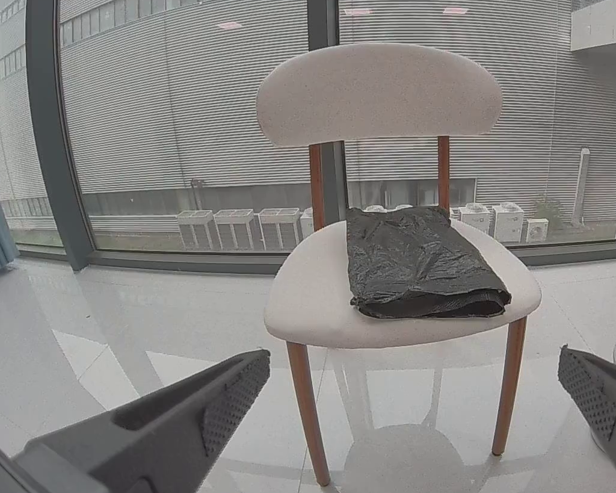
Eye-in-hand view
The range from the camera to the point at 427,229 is 480 mm.
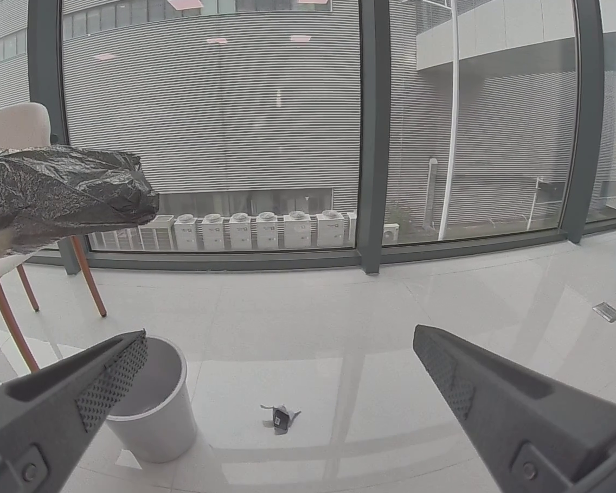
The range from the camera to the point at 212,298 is 1076 mm.
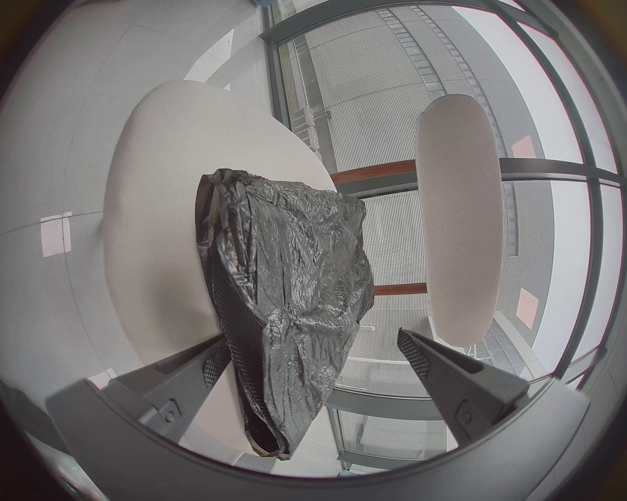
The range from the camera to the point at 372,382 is 961 mm.
